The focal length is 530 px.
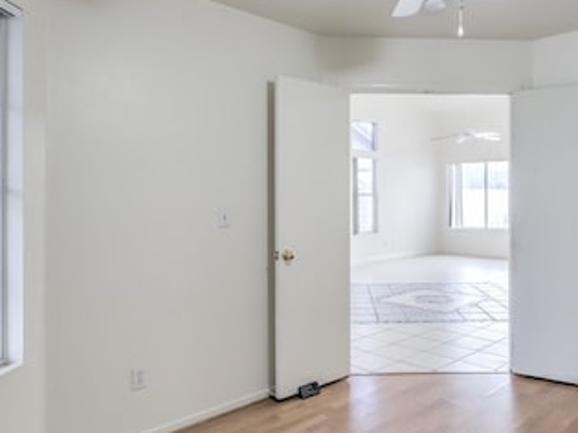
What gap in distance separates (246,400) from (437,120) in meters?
8.80

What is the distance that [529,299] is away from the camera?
3.69 m

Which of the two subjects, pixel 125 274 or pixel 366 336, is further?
pixel 366 336

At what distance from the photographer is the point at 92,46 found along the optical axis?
8.88ft

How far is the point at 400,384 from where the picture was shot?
3654 millimetres

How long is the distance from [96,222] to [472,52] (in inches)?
109

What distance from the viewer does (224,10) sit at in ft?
10.6

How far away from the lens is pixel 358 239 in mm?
9418

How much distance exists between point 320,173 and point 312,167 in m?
0.08

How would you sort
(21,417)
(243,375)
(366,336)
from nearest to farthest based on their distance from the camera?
1. (21,417)
2. (243,375)
3. (366,336)

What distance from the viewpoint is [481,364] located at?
13.2 feet

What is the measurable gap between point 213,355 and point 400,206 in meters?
7.55

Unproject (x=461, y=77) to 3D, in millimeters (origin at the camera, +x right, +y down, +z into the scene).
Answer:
(1259, -1008, 3717)

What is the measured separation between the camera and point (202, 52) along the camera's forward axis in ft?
10.3

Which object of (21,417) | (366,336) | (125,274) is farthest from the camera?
(366,336)

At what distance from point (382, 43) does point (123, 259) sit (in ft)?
7.52

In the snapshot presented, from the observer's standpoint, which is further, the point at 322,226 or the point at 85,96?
the point at 322,226

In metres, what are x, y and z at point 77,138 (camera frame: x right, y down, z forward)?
(-1.00, -0.38, 2.66)

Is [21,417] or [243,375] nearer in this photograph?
[21,417]

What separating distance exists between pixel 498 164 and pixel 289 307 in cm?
811

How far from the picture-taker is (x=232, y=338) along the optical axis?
10.9 feet

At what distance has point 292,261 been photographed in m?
3.48

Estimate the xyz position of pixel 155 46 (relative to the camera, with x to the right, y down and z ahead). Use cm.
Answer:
(-71, -92, 294)
